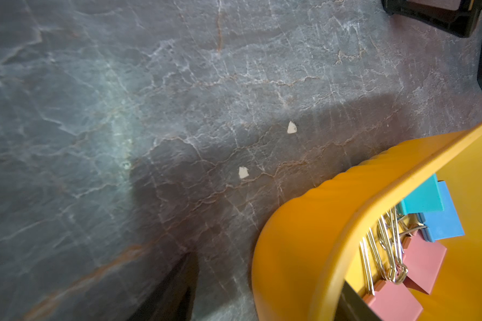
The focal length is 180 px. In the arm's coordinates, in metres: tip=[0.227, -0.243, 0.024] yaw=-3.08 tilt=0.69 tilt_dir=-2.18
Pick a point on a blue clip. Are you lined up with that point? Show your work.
Blue clip: pixel (443, 222)
Going straight down, the gripper lands at: (239, 247)
Offset right in the picture: about 0.196 m
Offset up in the picture: about -0.004 m
Picture right, in the arm's axes = (cos(yaw), sin(yaw)) = (cos(-3.08), sin(-3.08)) = (-0.998, -0.062)
Picture up, in the arm's axes = (-sin(yaw), cos(yaw)) = (0.062, -0.998)
Move = offset right * picture right + offset up * picture up = 0.196 * (-0.998, -0.062) + (-0.004) * (0.062, -0.998) = (-0.196, -0.008) m
Goal = tip + move = (0.227, -0.243) + (-0.196, -0.008) = (0.031, -0.251) m
Distance to move = sqrt((-0.196)^2 + (-0.008)^2) = 0.196 m
Lined up (within 0.02 m)? 0.196 >= 0.02, so no
